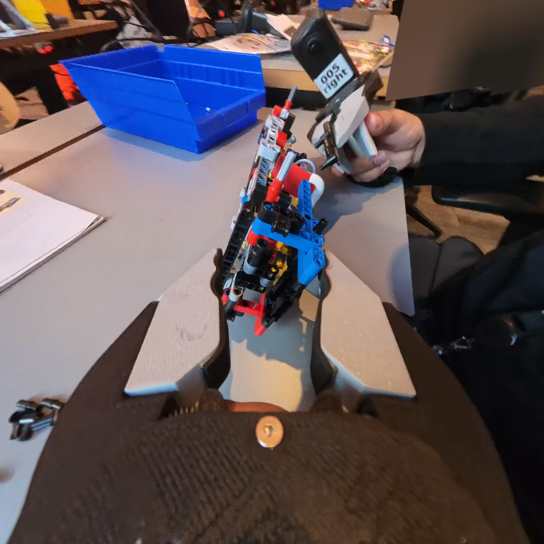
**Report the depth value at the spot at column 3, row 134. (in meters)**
Depth: 0.454 meters.

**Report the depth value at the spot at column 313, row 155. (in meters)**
Depth: 0.391 meters.

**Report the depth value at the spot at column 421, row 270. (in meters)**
Depth: 0.341 meters.

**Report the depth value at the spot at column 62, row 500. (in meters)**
Depth: 0.043 meters.

